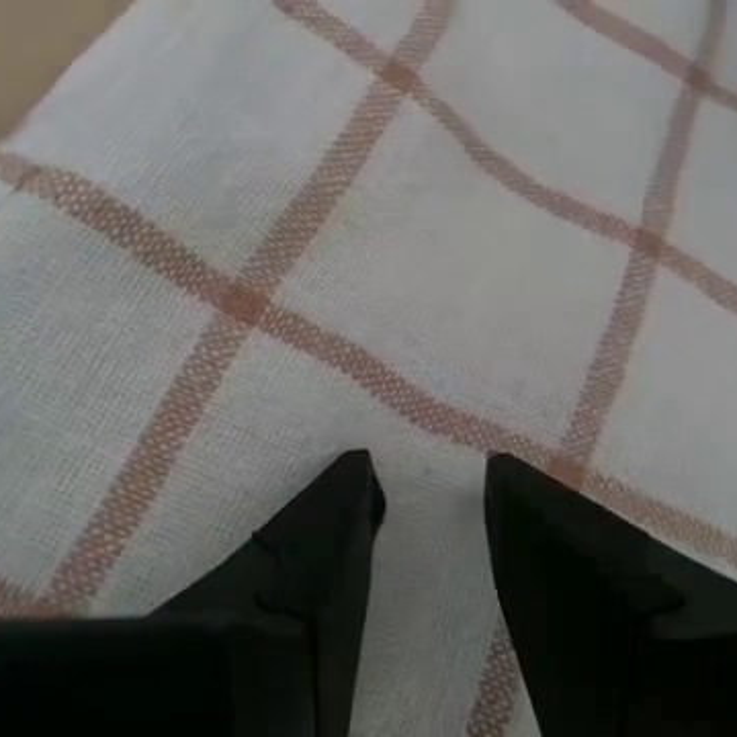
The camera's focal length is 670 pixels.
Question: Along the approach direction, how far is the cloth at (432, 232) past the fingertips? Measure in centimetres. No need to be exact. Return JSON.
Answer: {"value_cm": 3}

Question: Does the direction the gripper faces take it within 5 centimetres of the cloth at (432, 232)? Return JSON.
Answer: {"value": true}

